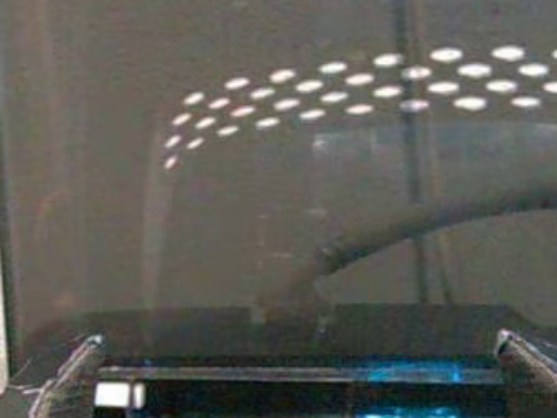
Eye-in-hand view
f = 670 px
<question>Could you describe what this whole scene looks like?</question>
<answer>The view is mostly a murky grey-brown surface that looks glossy or see-through, with bright oval spots arching across the top. A dark, curved, cable-like shape comes in from the right, and along the bottom there is a black structure with shiny edges, a small white patch and a bluish glow.</answer>
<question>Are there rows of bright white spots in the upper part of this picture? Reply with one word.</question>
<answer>Yes</answer>
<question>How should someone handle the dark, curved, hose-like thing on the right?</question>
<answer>Gently, without pulling or kinking it.</answer>
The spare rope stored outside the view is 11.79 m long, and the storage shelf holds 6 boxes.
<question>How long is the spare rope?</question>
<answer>The spare rope is 11.79 m long.</answer>
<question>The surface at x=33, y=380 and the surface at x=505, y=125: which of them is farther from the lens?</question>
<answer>Probably the surface at x=505, y=125.</answer>
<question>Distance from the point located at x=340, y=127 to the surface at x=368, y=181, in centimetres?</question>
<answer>approx 2.7 cm</answer>
